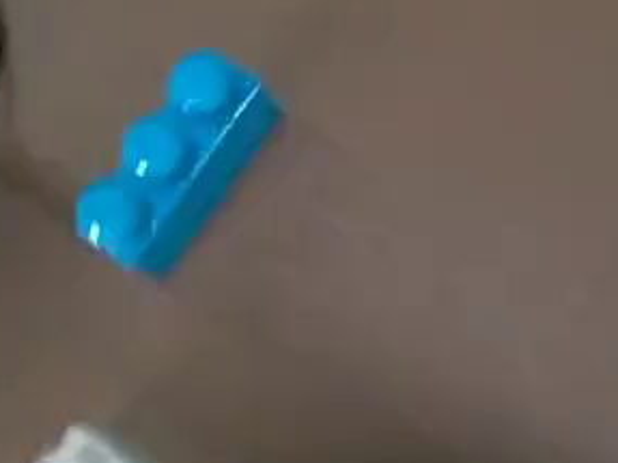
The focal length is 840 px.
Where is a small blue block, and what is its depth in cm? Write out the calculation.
Pixel: (186, 151)
Edges: (109, 255), (242, 70)
Size in pixels = sqrt((242 - 109)**2 + (255 - 70)**2) = 228 px
Real size ~ 9.3 cm
Depth = focal length * real size / size in pixels = 840 * 9.3 / 228 = 34.3 cm
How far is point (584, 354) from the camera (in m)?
0.355
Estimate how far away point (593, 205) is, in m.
0.365
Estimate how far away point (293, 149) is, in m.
0.383
